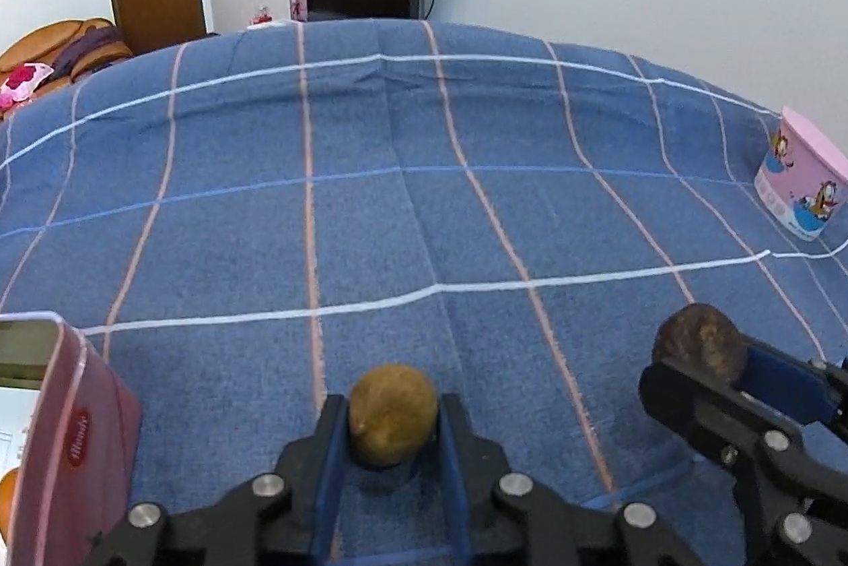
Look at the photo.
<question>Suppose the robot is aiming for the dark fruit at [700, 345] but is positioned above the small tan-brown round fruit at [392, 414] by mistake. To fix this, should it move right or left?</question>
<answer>right</answer>
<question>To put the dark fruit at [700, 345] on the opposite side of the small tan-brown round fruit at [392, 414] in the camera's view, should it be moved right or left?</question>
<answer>left</answer>
